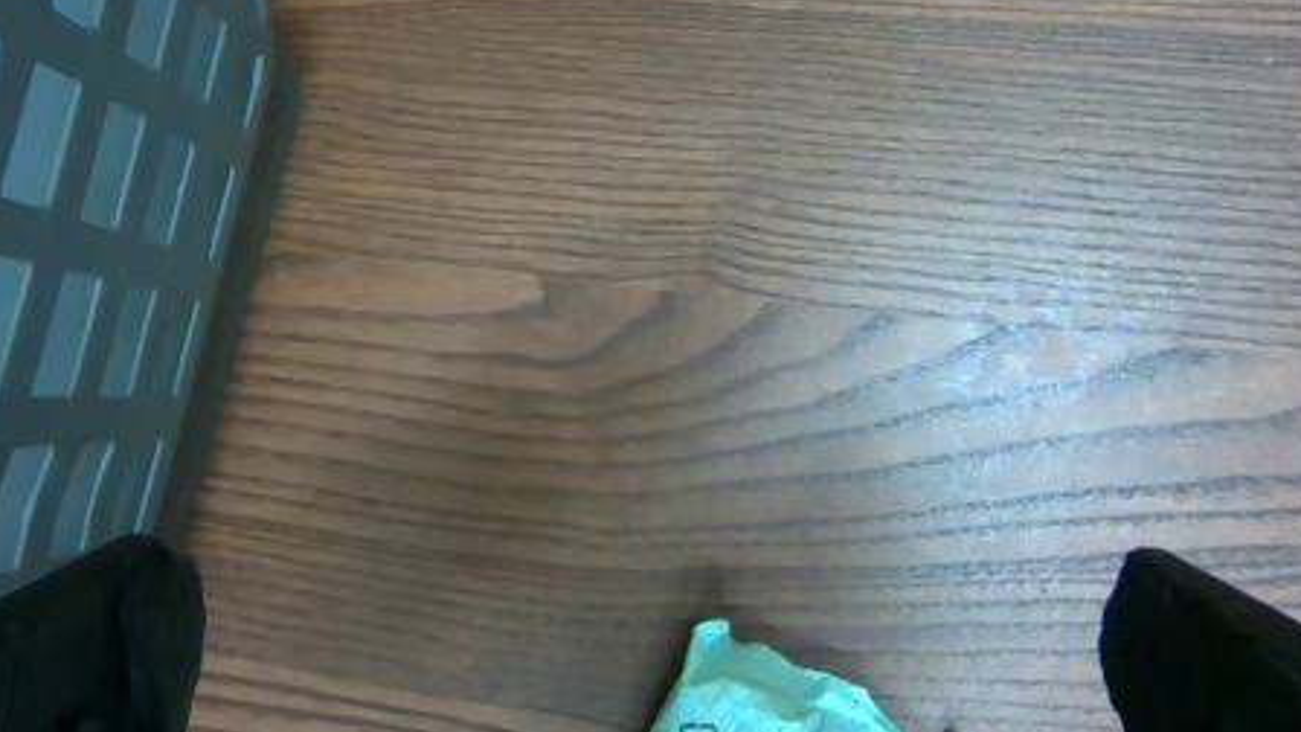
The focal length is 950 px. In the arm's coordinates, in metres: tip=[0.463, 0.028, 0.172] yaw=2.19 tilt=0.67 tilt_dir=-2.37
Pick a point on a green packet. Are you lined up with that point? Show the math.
Green packet: at (762, 718)
Where the gripper would land if it went straight down: (713, 501)
Offset right in the image ≈ 0.013 m
Offset up in the image ≈ -0.051 m
Image right, in the arm's axes = (cos(yaw), sin(yaw)) = (cos(2.19), sin(2.19)) = (-0.580, 0.814)
Image up, in the arm's axes = (-sin(yaw), cos(yaw)) = (-0.814, -0.580)
Move = offset right × image right + offset up × image up = 0.013 × (-0.580, 0.814) + (-0.051) × (-0.814, -0.580) = (0.034, 0.040) m
Goal = tip + move = (0.463, 0.028) + (0.034, 0.040) = (0.497, 0.068) m
Length of the move = √(0.034² + 0.040²) = 0.052 m
Lined up (within 0.02 m)? 0.052 ≥ 0.02, so no
